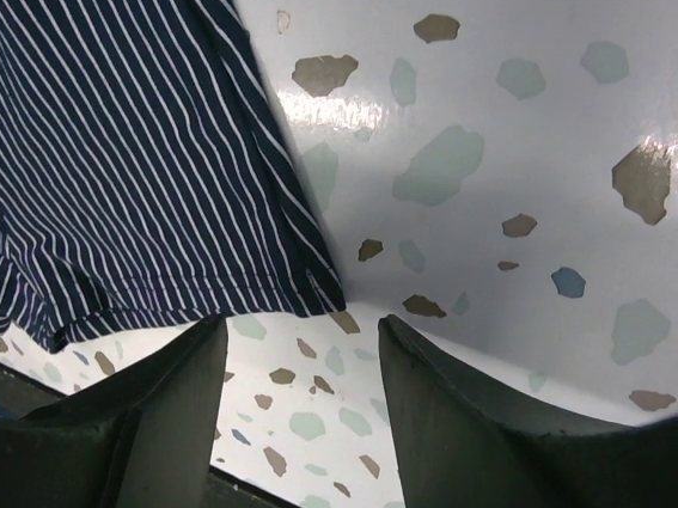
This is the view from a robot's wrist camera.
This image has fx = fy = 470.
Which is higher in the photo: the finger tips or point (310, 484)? In the photo, the finger tips appear higher than point (310, 484).
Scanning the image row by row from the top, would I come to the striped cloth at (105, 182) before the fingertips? Yes.
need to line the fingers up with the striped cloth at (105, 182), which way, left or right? It's left for the striped cloth at (105, 182).
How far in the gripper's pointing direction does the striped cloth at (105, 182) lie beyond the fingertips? The striped cloth at (105, 182): 0.063m.
